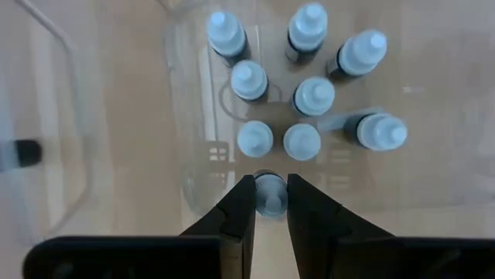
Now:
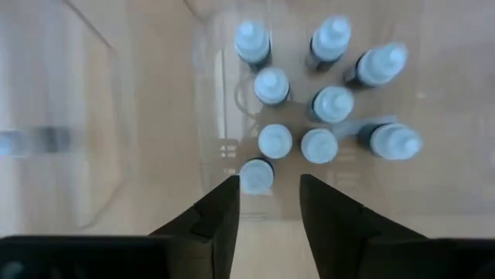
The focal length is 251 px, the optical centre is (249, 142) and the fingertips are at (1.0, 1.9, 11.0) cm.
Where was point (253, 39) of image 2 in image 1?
[226, 30]
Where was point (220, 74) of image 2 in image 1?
[206, 76]
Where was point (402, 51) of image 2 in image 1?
[382, 38]
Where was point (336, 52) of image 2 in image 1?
[314, 40]
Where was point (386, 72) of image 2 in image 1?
[367, 60]
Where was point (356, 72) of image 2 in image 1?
[338, 62]
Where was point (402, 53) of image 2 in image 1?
[382, 39]
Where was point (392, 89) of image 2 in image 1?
[376, 81]
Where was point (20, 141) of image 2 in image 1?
out of view
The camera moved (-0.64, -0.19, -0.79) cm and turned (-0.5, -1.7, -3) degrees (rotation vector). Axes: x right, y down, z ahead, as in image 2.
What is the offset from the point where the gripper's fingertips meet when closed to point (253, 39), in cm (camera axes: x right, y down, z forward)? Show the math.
In image 1: (226, 30)
Lens distortion: small
Corrected for the turn = (226, 30) rotated by (0.5, 1.7, 3) degrees = (239, 27)
Disparity in x = 239 − 253 = -14 px
Pixels from centre = 239 − 249 = -10 px
Depth = (focal length × move right − pixels from centre × move ahead) / disparity = (251 × (-0.64) − (-10) × (-0.79)) / (-14) = (-160.64 − 7.9) / (-14) = -168.54 / (-14) = 12.0 cm
Right of the camera = (x − centre x) × depth / focal length = (253 − 249) × 12.0 / 251 = 0.2 cm
Down from the camera = (y − centre y) × depth / focal length = (39 − 142) × 12.0 / 251 = -4.9 cm
Offset = (right, down, depth) − fingertips = (0.2, -4.9, 12.0) − (1.0, 1.9, 11.0) = (-0.8, -6.8, 1.0) cm
If I closed now, would that point be between the fingertips? no
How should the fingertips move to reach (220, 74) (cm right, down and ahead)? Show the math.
In image 1: (206, 76)
Lens distortion: small
Corrected for the turn = (206, 76) rotated by (0.5, 1.7, 3) degrees = (217, 72)
Disparity in x = 217 − 220 = -3 px, too small to triangulate
Estimated depth ≈ 16.1 cm
Right of the camera = (x − centre x) × depth / focal length = (220 − 249) × 16.1 / 251 = -1.9 cm
Down from the camera = (y − centre y) × depth / focal length = (74 − 142) × 16.1 / 251 = -4.4 cm
Offset = (right, down, depth) − fingertips = (-1.9, -4.4, 16.1) − (1.0, 1.9, 11.0) = (-2.9, -6.3, 5.1) cm
If I closed now, would that point be between the fingertips? no
